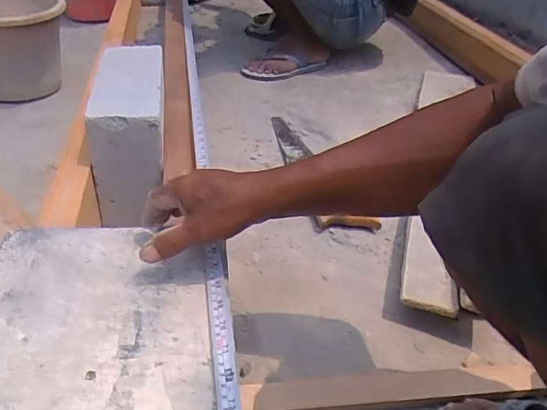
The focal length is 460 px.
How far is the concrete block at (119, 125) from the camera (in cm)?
74.3
